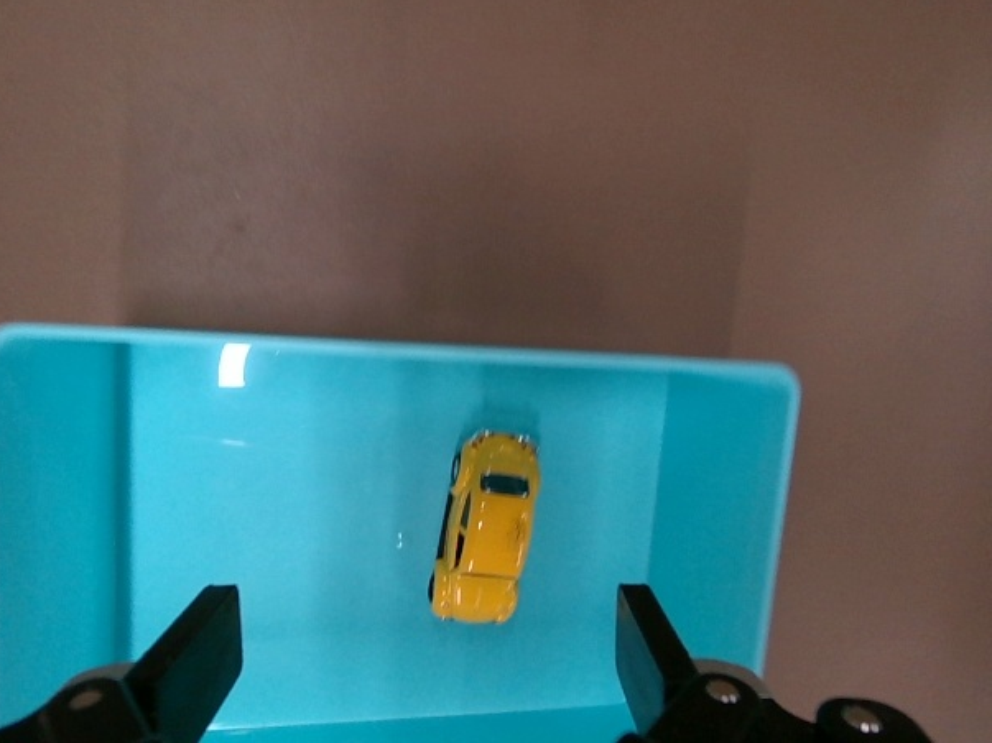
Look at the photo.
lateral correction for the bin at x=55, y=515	left
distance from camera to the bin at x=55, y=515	27 centimetres
